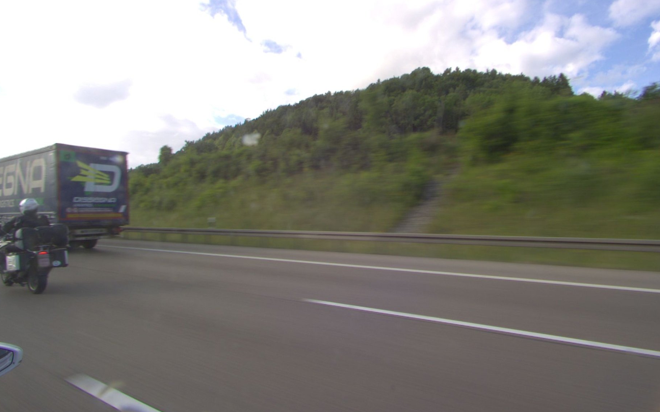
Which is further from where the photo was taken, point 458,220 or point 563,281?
point 458,220

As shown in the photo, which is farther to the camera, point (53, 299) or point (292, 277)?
point (292, 277)

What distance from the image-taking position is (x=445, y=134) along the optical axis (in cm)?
2875

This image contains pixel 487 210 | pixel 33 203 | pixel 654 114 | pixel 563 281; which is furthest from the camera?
pixel 654 114

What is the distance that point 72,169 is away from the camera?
12765mm

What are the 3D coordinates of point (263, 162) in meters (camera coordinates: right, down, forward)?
(-6.38, -3.96, 34.10)

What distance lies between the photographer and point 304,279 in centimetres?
823

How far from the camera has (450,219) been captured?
17694 millimetres

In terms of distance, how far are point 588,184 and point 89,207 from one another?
67.9 feet

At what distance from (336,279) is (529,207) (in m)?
12.6

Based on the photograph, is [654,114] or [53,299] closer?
[53,299]

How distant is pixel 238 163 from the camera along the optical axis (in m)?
38.0

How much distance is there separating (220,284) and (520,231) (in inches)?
500

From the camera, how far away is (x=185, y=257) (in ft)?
42.0

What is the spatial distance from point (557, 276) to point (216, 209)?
24764 mm

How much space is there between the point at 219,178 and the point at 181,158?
6784mm

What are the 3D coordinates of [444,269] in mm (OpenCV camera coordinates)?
(3088, 1647, 9521)

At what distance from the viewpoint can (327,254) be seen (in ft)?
43.6

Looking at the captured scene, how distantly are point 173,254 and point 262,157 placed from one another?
24555mm

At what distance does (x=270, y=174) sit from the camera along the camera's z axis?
32532 millimetres

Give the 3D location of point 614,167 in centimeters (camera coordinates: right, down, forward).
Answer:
(1289, -169, 1586)

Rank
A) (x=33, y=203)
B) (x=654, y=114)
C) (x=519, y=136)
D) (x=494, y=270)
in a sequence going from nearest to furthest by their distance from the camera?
1. (x=494, y=270)
2. (x=33, y=203)
3. (x=654, y=114)
4. (x=519, y=136)

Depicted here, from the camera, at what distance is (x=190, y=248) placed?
52.5 feet
